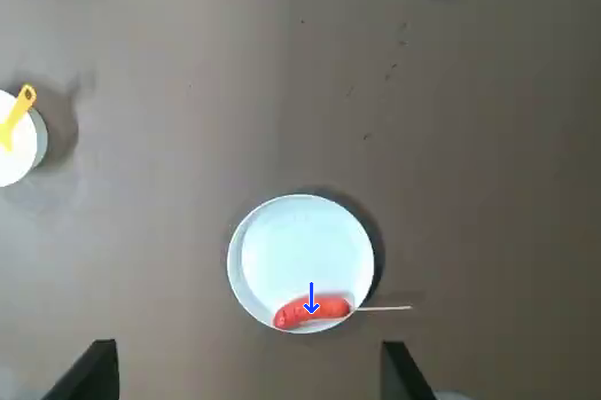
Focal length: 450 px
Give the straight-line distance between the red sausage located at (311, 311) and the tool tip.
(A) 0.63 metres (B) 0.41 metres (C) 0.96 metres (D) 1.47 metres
B
